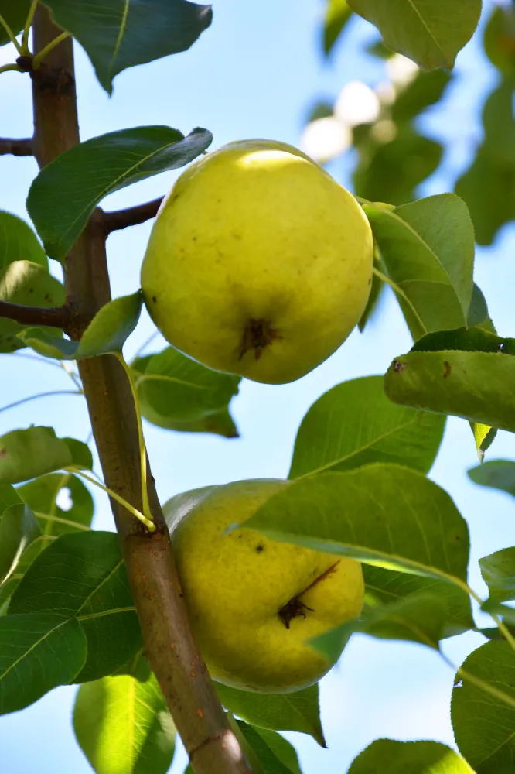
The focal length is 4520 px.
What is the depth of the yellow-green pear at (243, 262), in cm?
129.5
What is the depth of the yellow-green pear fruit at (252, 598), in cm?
132.0
